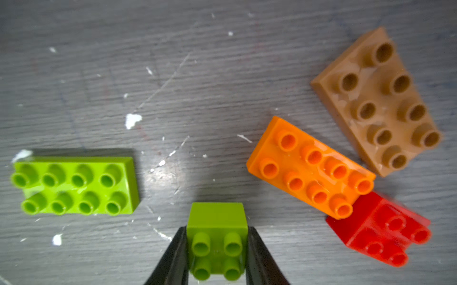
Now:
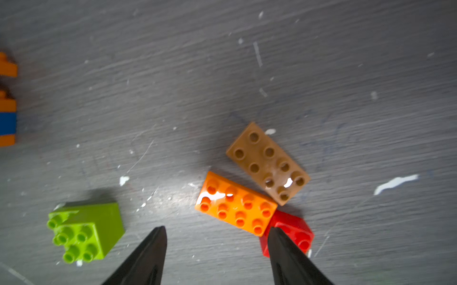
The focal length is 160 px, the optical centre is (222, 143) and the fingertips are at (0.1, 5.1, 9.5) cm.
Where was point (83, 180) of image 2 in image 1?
[62, 115]
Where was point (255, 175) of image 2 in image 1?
[362, 123]
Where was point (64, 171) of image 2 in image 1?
[29, 95]
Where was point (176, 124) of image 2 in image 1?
[234, 27]
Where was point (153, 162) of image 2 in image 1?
[186, 93]
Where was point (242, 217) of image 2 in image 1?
[325, 190]
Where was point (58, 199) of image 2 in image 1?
[19, 143]
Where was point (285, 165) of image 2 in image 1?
[416, 110]
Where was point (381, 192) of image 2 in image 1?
out of view
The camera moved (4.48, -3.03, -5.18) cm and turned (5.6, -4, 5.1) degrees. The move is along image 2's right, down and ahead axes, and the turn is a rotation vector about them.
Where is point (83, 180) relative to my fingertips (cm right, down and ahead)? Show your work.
Match in image 1: (62, 115)
Lens distortion: small, but non-square pixels can throw off triangulation
Depth by eye ≈ 14.8 cm
Right of the camera ≈ -12.8 cm
Down from the camera ≈ 3.2 cm
From the fingertips = (right, down, depth) − fingertips = (-12.8, 3.2, 14.8) − (0.1, 5.1, 9.5) = (-12.9, -1.9, 5.3) cm
Between the fingers? no
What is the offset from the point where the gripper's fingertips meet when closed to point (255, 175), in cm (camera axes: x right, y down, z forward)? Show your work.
Match in image 1: (362, 123)
Lens distortion: small
Corrected for the turn = (362, 123) rotated by (-5.6, 4, -5.1) degrees = (379, 124)
Disparity in x = 379 − 255 = 124 px
Pixels from centre = 379 − 222 = 157 px
Depth = (focal length × move right − pixels from centre × move ahead) ÷ disparity = (160 × 4.48 − 157 × (-5.18)) ÷ 124 = (716.8 − (-813.26)) ÷ 124 = 1530.06 ÷ 124 = 12.3 cm
Right of the camera ≈ 2.5 cm
Down from the camera ≈ 2.3 cm
From the fingertips = (right, down, depth) − fingertips = (2.5, 2.3, 12.3) − (0.1, 5.1, 9.5) = (2.4, -2.8, 2.8) cm
Between the fingers? no
